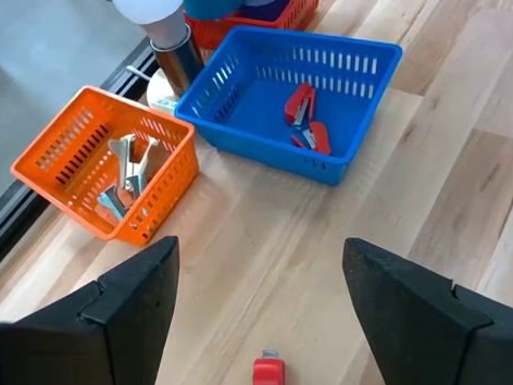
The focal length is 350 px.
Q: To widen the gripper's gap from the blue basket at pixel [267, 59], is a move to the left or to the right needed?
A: left
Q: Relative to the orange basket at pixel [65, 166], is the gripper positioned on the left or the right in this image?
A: right
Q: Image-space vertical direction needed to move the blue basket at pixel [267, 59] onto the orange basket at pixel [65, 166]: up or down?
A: down
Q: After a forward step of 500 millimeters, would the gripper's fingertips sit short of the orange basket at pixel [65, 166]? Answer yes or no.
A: No.
